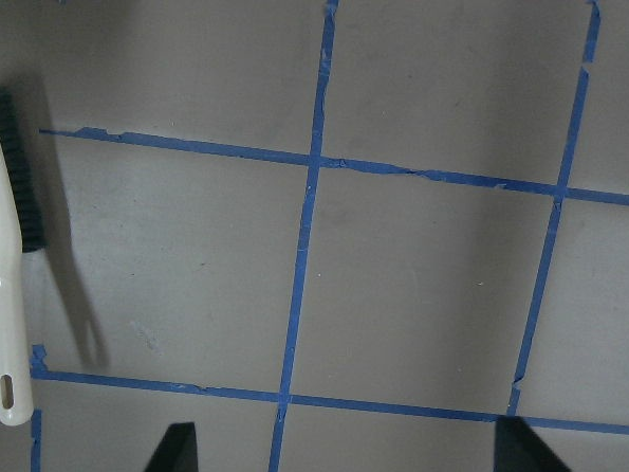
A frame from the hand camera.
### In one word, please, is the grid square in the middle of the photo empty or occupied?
Empty

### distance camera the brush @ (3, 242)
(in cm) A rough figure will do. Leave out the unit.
41

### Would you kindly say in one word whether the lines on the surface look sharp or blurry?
Sharp

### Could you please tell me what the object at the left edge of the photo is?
A white-handled brush

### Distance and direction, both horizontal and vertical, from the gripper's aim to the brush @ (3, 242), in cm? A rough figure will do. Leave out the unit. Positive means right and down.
-27, -4

